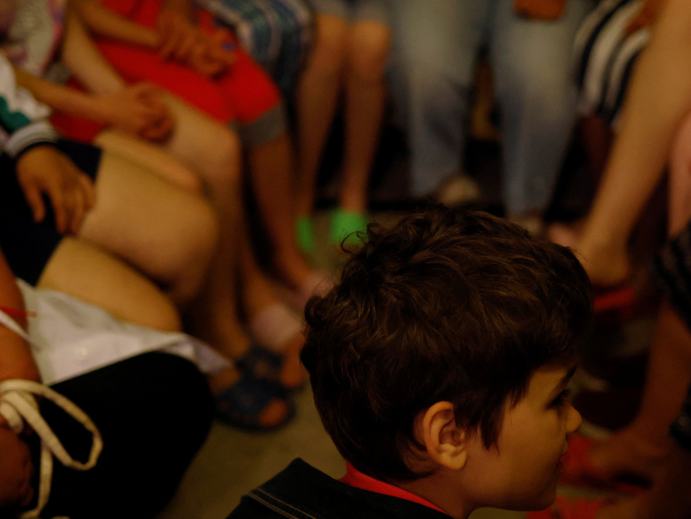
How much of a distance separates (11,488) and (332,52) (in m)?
1.19

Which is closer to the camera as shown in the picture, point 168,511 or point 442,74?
point 168,511

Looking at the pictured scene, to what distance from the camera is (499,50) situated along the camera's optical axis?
5.40 ft

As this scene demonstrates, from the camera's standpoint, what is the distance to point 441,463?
2.22 ft

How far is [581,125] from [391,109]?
49 cm

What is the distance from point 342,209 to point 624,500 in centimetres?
100

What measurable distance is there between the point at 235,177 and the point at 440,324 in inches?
34.4

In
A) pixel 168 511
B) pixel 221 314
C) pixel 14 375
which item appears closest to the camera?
pixel 14 375

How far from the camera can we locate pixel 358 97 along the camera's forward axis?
177cm

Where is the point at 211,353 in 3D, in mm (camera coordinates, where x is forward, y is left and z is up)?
(1071, 184, -130)

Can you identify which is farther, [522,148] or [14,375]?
[522,148]

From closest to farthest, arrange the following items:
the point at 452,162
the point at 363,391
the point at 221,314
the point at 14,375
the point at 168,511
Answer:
the point at 363,391
the point at 14,375
the point at 168,511
the point at 221,314
the point at 452,162

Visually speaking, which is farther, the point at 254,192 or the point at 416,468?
the point at 254,192

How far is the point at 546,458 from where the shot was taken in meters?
0.70

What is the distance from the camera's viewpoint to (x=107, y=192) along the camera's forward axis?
3.81ft

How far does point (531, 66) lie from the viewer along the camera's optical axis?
158 cm

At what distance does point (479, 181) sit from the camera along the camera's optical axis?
6.60ft

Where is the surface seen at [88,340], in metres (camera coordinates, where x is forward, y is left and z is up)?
(0.96, 0.31, -0.10)

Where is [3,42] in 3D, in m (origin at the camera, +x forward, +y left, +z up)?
(1.32, 0.56, 0.36)

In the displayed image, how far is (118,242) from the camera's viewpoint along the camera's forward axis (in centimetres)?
115

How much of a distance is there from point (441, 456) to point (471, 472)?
0.19 feet

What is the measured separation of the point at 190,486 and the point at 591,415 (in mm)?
718

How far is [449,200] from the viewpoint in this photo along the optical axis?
1.83 meters
